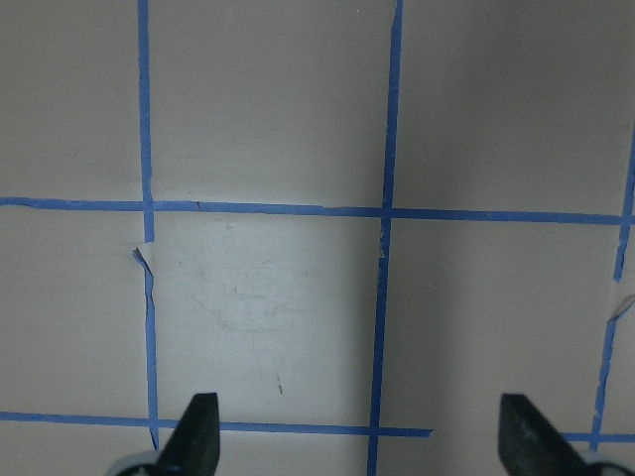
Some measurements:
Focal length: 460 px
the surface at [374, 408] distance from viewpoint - 49cm
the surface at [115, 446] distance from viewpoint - 50cm
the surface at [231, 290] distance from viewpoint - 47cm
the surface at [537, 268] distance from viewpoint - 47cm
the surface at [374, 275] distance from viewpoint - 47cm
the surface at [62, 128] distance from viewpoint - 45cm
